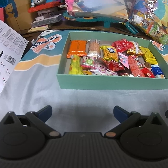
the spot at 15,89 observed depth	24.3 cm
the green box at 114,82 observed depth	23.1 cm
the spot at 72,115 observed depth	21.7 cm
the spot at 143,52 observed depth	34.2 cm
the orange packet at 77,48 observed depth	32.9 cm
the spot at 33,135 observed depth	5.2 cm
